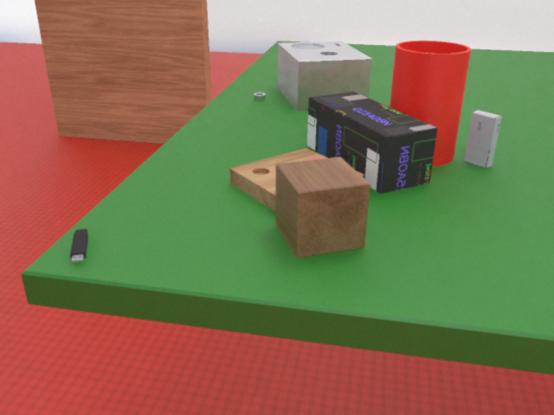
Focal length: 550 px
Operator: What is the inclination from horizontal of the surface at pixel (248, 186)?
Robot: roughly 89°
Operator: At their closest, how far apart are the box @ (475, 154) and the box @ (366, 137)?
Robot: roughly 7.0 cm
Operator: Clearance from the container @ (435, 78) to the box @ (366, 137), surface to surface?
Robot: roughly 0.5 cm
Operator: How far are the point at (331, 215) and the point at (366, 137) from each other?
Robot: roughly 13.9 cm
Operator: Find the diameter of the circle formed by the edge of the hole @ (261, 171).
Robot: roughly 1.6 cm
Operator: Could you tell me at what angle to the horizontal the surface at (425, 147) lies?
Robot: roughly 90°
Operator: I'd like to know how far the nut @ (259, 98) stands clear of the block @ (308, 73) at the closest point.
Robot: roughly 3.2 cm
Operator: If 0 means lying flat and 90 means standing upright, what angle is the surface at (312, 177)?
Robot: roughly 0°
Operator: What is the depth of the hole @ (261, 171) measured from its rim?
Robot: roughly 0.5 cm
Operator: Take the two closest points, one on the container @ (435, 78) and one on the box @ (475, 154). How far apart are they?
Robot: roughly 1.1 cm
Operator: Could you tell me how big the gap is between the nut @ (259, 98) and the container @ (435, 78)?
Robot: roughly 23.3 cm
